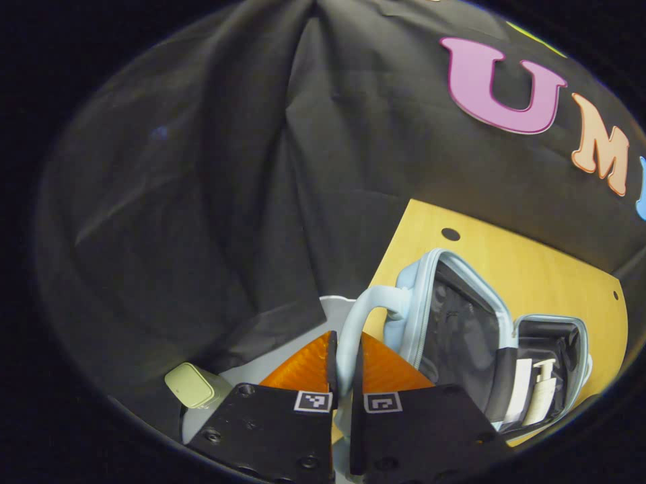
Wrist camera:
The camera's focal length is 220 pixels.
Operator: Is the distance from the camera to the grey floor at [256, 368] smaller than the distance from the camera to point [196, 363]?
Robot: nope
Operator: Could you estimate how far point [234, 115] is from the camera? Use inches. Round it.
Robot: 16 inches
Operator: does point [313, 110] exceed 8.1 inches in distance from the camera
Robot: yep
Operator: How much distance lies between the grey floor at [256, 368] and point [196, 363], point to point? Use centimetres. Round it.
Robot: 29 centimetres
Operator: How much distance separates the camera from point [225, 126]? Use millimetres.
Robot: 410 millimetres
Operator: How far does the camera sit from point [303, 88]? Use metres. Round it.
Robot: 0.46 metres
